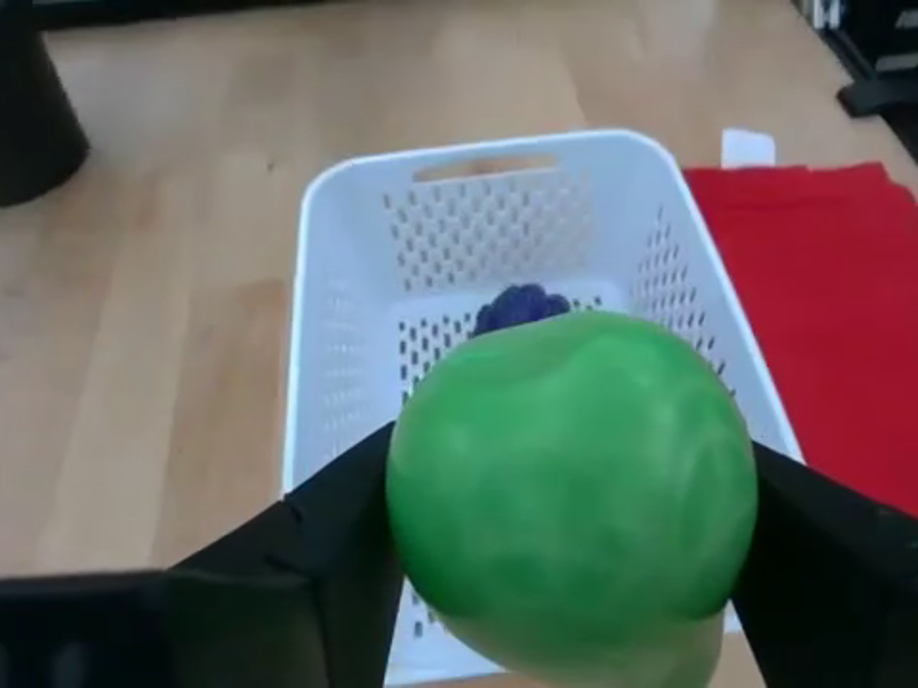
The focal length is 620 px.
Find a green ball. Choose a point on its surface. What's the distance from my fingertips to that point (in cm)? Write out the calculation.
Where the fingertips would meet: pixel (569, 459), depth ≈ 11.0 cm
Green ball: pixel (572, 478), depth ≈ 7.0 cm
Ahead = object depth − fingertip depth = 7.0 − 11.0 = -4.0 cm
Right of the fingertips ≈ -0.3 cm
Down from the fingertips ≈ -0.5 cm
Distance = √(ahead² + right² + down²) = √((-4.0)² + (-0.3)² + (-0.5)²) = 4.0 cm
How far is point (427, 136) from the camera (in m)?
0.383
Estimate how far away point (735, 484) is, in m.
0.074
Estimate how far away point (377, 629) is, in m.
0.079
